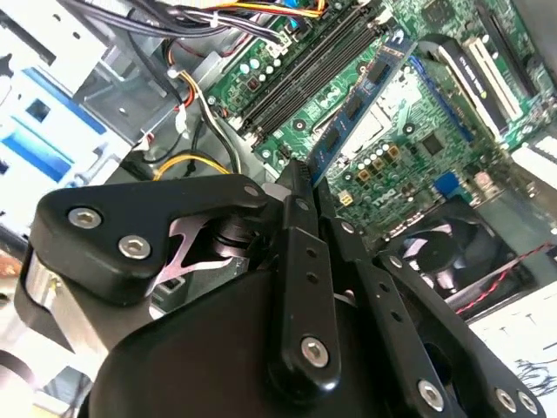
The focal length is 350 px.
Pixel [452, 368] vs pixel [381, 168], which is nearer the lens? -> pixel [452, 368]
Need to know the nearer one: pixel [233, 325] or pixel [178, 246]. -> pixel [233, 325]
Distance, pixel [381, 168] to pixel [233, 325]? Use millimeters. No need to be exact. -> 310 millimetres
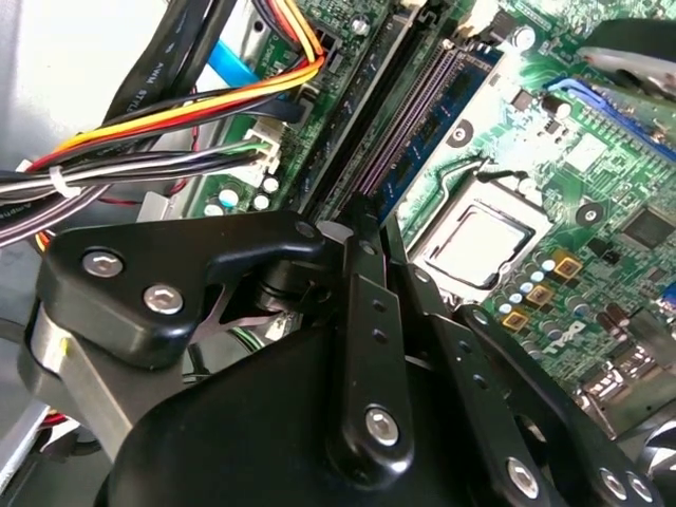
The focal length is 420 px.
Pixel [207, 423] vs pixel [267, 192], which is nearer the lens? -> pixel [207, 423]
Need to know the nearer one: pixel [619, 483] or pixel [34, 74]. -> pixel [619, 483]
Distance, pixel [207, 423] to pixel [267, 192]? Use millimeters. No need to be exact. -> 117 millimetres
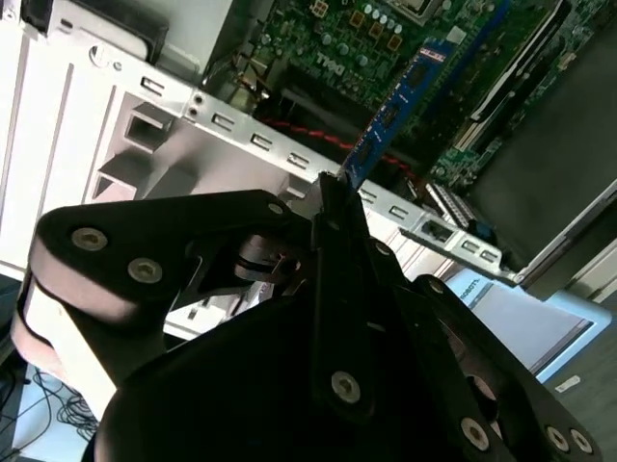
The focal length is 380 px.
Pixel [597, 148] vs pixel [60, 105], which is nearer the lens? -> pixel [597, 148]
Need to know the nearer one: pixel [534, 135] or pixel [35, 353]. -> pixel [35, 353]
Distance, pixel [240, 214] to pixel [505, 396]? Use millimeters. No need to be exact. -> 83 millimetres
